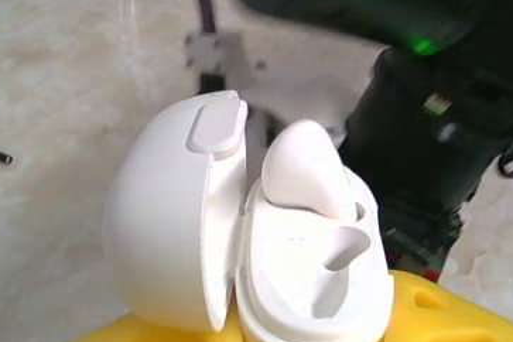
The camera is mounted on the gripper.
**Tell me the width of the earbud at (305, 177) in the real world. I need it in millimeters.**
13

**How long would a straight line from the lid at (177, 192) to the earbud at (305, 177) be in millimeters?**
25

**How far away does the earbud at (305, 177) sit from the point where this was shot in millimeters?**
84

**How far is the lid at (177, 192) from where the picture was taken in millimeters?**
65

